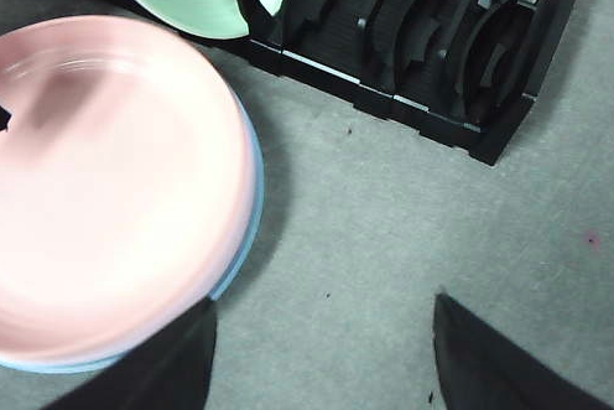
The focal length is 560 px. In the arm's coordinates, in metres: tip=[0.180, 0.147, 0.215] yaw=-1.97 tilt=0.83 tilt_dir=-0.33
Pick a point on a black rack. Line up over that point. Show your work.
Black rack: at (445, 55)
Spot straight below the gripper: (348, 397)
Offset right in the image ≈ 0.055 m
Offset up in the image ≈ 0.163 m
Image right, in the arm's axes = (cos(yaw), sin(yaw)) = (cos(-1.97), sin(-1.97)) = (-0.389, -0.921)
Image up, in the arm's axes = (-sin(yaw), cos(yaw)) = (0.921, -0.389)
Move = offset right · image right + offset up · image up = 0.055 · (-0.389, -0.921) + 0.163 · (0.921, -0.389) = (0.129, -0.114) m
New position = tip + move = (0.180, 0.147) + (0.129, -0.114) = (0.309, 0.033) m
Length of the move = √(0.129² + (-0.114)²) = 0.172 m
Lined up before the move (within 0.02 m)? 0.172 ≥ 0.02, so no
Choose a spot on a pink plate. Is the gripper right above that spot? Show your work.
Pink plate: at (77, 228)
Spot straight below the gripper: (348, 397)
Offset right in the image ≈ -0.158 m
Offset up in the image ≈ 0.091 m
Image right, in the arm's axes = (cos(yaw), sin(yaw)) = (cos(-1.97), sin(-1.97)) = (-0.389, -0.921)
Image up, in the arm's axes = (-sin(yaw), cos(yaw)) = (0.921, -0.389)
Move = offset right · image right + offset up · image up = -0.158 · (-0.389, -0.921) + 0.091 · (0.921, -0.389) = (0.145, 0.110) m
New position = tip + move = (0.180, 0.147) + (0.145, 0.110) = (0.325, 0.257) m
Length of the move = √(0.145² + 0.110²) = 0.182 m
Lined up (within 0.02 m)? 0.182 ≥ 0.02, so no
